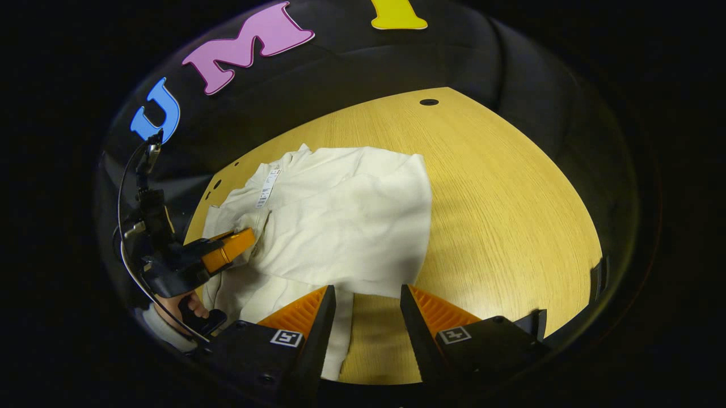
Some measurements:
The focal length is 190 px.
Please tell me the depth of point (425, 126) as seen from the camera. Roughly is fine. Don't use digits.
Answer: Three hundred sixty-one millimetres
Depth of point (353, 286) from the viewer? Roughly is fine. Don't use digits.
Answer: One hundred ninety-two millimetres
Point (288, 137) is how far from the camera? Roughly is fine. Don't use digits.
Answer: Five hundred seventy-six millimetres
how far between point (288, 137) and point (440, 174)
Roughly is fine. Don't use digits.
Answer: Five hundred fifty-five millimetres
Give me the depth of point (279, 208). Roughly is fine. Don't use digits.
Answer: Three hundred thirty-seven millimetres
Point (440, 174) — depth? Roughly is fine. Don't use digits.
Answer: Two hundred sixty-seven millimetres
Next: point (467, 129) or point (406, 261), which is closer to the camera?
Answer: Point (406, 261)
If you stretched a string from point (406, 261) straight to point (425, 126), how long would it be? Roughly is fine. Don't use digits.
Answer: Three hundred forty-one millimetres
